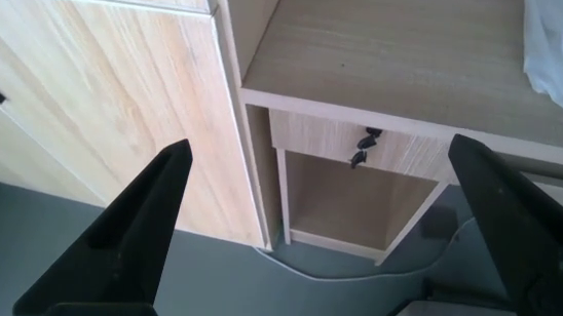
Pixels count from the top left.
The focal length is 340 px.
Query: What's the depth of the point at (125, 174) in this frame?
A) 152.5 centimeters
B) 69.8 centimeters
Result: B)
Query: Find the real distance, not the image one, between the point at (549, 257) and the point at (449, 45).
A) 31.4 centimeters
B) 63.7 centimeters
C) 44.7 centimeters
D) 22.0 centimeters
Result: C)
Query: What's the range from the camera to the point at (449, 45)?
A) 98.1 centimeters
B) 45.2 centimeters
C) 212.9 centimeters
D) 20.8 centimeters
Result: B)
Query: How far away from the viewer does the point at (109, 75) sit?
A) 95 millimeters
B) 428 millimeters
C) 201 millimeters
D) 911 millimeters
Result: B)
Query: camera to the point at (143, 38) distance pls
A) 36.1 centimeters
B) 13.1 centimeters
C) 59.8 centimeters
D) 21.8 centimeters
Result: A)
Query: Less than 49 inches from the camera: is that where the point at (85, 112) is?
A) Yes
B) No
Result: A)
